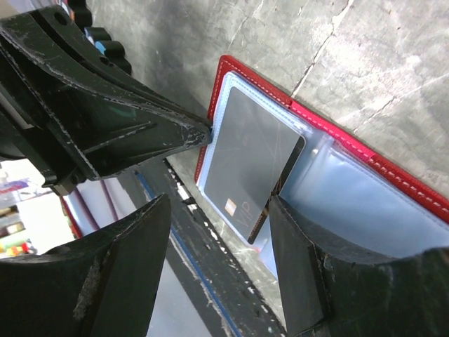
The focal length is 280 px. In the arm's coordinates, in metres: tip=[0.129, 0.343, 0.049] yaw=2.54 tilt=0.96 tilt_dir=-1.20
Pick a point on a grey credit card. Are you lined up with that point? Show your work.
Grey credit card: pixel (257, 150)
Going straight down, the gripper lands at: (251, 188)
Offset right in the picture: about 0.004 m
Offset up in the picture: about 0.024 m
Picture right, in the arm's axes = (cos(yaw), sin(yaw)) = (cos(2.54), sin(2.54)) = (-0.824, 0.566)
Picture up, in the arm's axes = (-sin(yaw), cos(yaw)) = (-0.566, -0.824)
Move = offset right * picture right + offset up * picture up = 0.004 * (-0.824, 0.566) + 0.024 * (-0.566, -0.824) = (-0.017, -0.018) m
New position = tip + move = (0.129, 0.343) + (-0.017, -0.018) = (0.112, 0.325) m
Length of the move = sqrt((-0.017)^2 + (-0.018)^2) = 0.025 m
Lined up (within 0.02 m)? 0.025 >= 0.02, so no
